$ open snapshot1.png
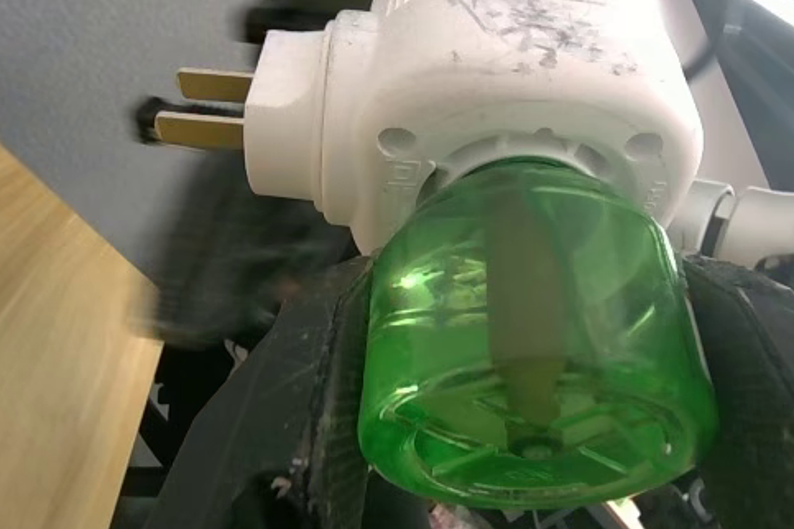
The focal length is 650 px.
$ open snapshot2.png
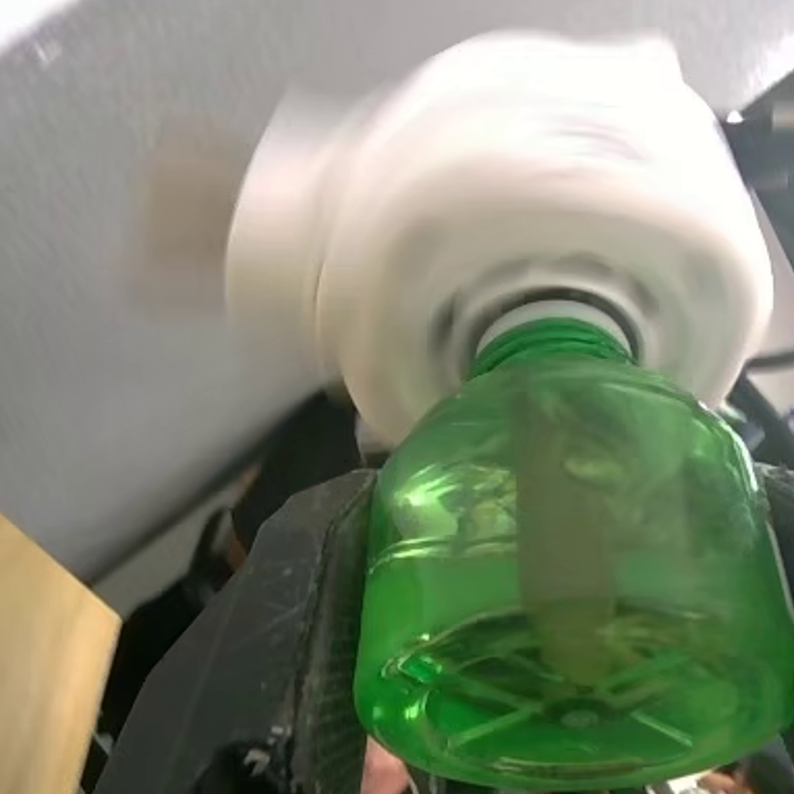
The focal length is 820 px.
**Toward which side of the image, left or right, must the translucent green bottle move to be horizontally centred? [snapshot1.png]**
left

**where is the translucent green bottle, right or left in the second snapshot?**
right

